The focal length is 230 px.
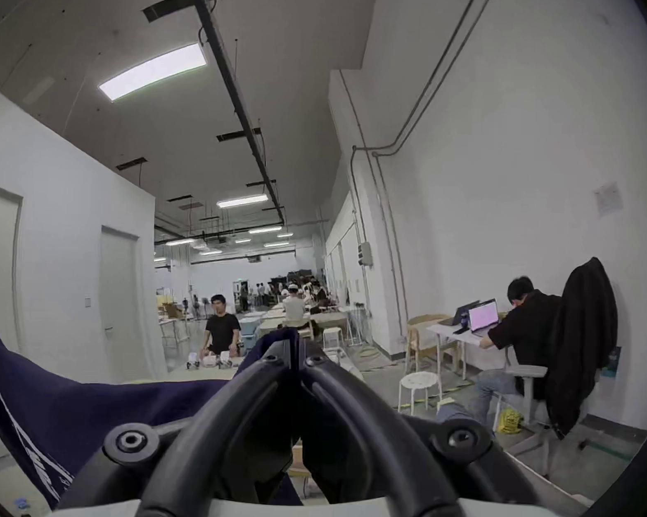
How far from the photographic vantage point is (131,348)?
2.41 m

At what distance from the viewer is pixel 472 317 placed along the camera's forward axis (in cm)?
165.4

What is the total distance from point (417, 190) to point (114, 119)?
6.25m

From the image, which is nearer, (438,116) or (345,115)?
(438,116)

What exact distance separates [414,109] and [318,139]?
4024 millimetres

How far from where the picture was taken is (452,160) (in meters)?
2.18

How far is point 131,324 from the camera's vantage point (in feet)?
8.29

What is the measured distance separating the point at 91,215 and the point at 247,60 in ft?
11.91

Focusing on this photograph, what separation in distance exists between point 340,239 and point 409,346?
360.4 cm

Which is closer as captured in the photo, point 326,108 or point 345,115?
point 345,115

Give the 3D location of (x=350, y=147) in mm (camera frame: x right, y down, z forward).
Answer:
(522, -1955, 3875)

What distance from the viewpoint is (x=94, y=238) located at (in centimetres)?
188.5

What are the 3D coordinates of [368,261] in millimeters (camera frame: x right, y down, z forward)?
(736, 58, 3774)

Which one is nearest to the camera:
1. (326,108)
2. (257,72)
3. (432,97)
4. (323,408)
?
(323,408)

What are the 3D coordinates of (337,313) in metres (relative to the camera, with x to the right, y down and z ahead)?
(0.363, 1.368, 5.777)

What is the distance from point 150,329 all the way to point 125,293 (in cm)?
78.9

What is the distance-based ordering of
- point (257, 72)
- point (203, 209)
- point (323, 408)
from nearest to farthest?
point (323, 408), point (257, 72), point (203, 209)

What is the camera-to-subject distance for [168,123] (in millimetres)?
3992

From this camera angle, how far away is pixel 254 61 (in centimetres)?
310.9

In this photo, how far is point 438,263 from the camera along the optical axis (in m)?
2.87

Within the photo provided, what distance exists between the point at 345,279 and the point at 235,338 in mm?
3360

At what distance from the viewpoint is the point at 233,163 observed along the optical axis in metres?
6.53

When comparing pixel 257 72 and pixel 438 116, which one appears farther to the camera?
pixel 257 72
